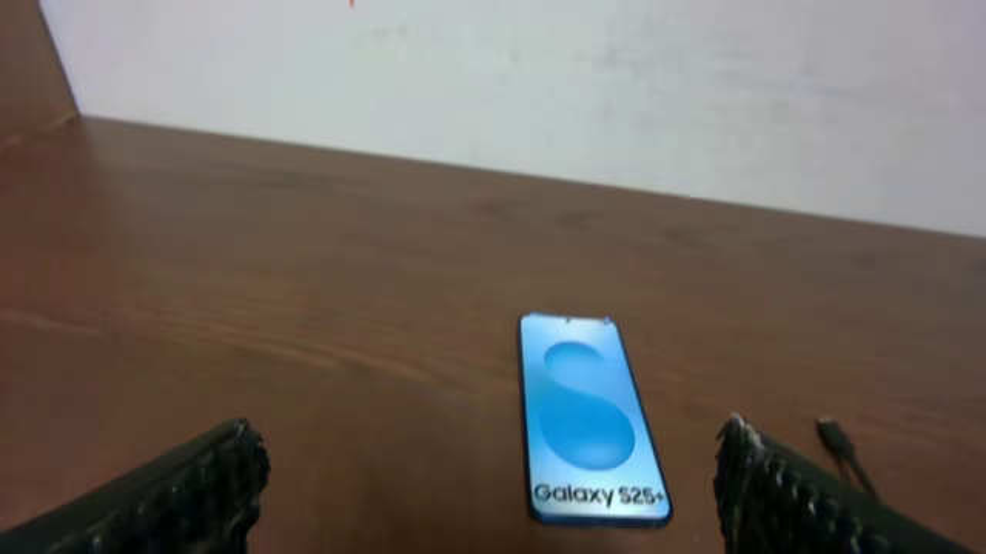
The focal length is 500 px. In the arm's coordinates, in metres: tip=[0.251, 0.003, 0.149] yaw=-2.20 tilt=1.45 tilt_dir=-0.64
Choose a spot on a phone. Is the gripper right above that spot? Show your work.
Phone: pixel (596, 485)
Where the gripper would land: below the picture
Error right in the picture ≈ 0.069 m
Error up in the picture ≈ 0.097 m
Picture right, in the arm's axes = (cos(yaw), sin(yaw)) = (cos(-2.20), sin(-2.20)) = (-0.589, -0.808)
Picture up, in the arm's axes = (-sin(yaw), cos(yaw)) = (0.808, -0.589)
Move = error right * picture right + error up * picture up = 0.069 * (-0.589, -0.808) + 0.097 * (0.808, -0.589) = (0.038, -0.113) m
Target = tip + move = (0.251, 0.003) + (0.038, -0.113) = (0.289, -0.110) m
Distance to move = sqrt(0.038^2 + (-0.113)^2) = 0.119 m
Lined up (within 0.02 m)? 0.119 >= 0.02, so no
